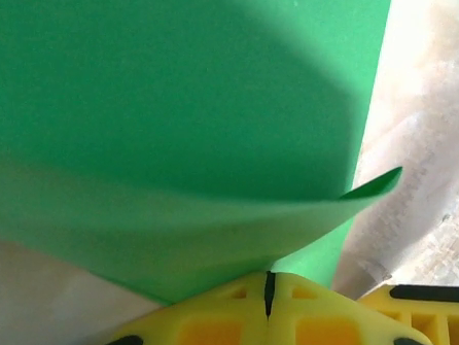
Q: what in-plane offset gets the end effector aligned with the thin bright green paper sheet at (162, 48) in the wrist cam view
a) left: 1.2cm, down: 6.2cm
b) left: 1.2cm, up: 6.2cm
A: b)
